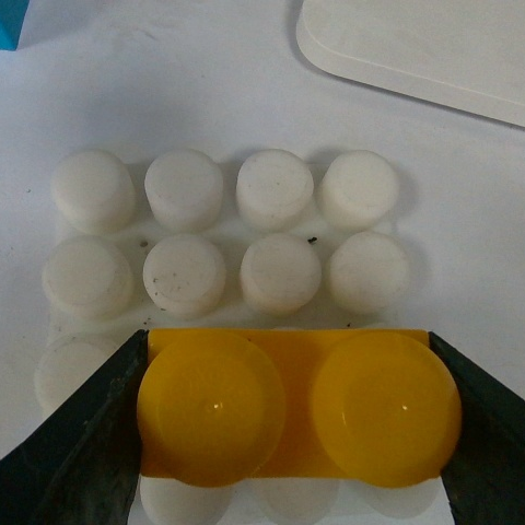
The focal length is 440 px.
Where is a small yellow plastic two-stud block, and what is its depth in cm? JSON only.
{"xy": [238, 404], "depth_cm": 7.3}
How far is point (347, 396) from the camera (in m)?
0.074
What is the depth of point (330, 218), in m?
0.159
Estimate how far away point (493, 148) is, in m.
0.190
